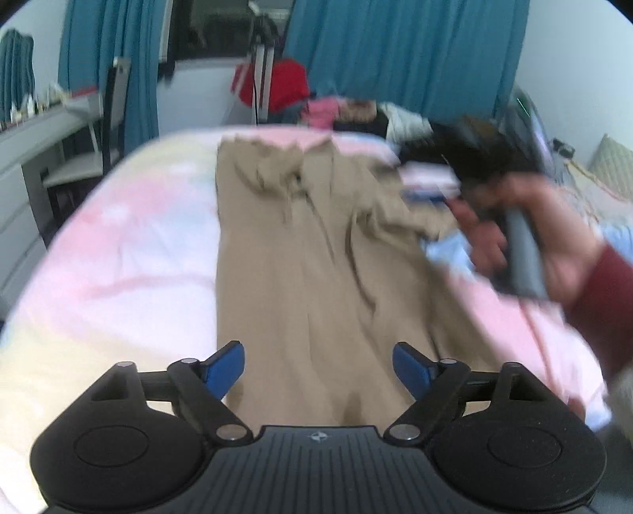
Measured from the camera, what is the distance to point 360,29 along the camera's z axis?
1.281 meters

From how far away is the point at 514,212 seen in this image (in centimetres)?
18.4

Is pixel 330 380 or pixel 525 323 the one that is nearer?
pixel 330 380

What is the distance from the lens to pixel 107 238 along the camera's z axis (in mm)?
335

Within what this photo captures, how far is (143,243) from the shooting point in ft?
1.109

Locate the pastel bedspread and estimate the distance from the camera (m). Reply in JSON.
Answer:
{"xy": [131, 253], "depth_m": 0.321}

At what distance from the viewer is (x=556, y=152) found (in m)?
1.315

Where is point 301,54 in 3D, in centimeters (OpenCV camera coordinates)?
(-10.6, -126.0, 134.8)

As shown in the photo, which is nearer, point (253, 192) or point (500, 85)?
point (253, 192)

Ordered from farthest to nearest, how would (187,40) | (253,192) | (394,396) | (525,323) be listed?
1. (187,40)
2. (253,192)
3. (525,323)
4. (394,396)

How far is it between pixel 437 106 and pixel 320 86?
0.836 metres

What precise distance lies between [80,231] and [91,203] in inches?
4.03

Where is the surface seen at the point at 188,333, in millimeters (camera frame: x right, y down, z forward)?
(-125, 55, 259)

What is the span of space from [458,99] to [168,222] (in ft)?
6.903

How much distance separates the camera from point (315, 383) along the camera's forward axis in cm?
23.2

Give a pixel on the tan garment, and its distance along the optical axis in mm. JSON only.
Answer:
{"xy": [313, 253], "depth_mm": 364}

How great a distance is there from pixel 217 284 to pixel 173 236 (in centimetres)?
11.6

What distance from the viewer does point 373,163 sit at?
61.0cm

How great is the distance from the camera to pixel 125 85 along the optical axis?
1.025 m
